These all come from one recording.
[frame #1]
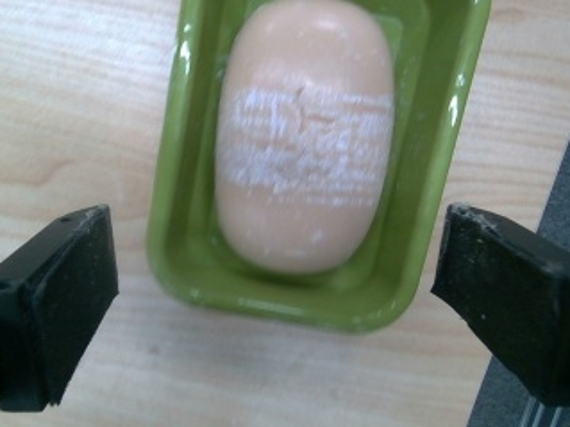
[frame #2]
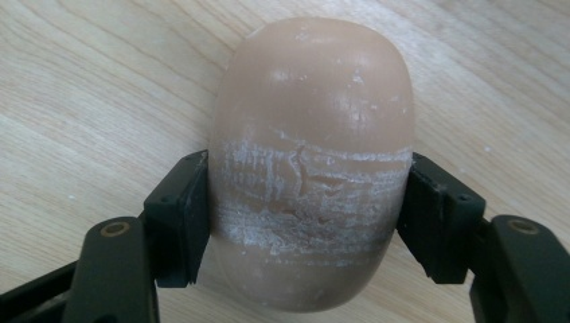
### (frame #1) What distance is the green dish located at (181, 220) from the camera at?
5.1 in

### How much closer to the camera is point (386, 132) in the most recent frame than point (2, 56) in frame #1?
2.7 in

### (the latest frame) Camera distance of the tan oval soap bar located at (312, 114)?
2.6 in

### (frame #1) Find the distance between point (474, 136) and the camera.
6.4 in

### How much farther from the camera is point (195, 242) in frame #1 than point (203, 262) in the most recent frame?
0.8 in

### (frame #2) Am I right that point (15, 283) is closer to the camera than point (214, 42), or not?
No

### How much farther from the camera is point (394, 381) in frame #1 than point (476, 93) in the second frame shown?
3.3 in

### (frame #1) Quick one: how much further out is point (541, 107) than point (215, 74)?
1.2 in

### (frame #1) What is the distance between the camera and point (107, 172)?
5.8 in

